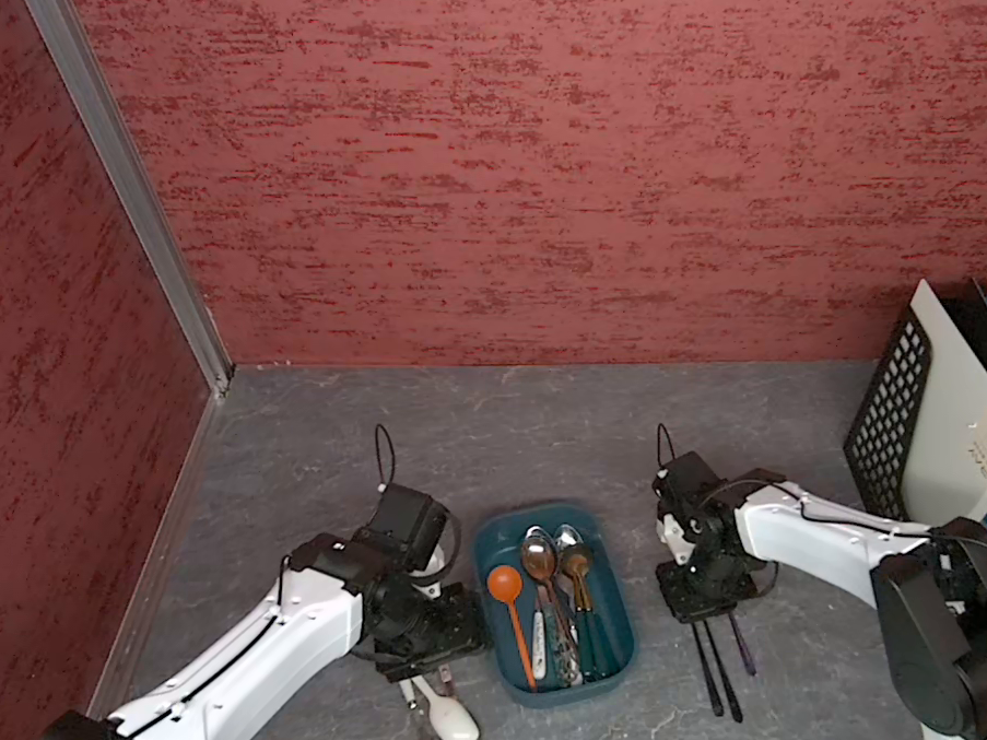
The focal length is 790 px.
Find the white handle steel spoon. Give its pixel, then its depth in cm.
(540, 555), 99.0 cm
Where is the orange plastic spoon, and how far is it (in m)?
(506, 585), 0.981 m
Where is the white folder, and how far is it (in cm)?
(970, 429), 82.9 cm
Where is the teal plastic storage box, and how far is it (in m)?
(498, 535), 0.965 m
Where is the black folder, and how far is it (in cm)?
(972, 306), 88.9 cm
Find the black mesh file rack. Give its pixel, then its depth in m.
(873, 443), 1.043 m
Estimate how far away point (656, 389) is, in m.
1.22
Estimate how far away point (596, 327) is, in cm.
120.5
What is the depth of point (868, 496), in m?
1.07
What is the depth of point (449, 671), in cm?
91.1
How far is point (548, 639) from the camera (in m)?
0.93
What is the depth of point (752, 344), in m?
1.23
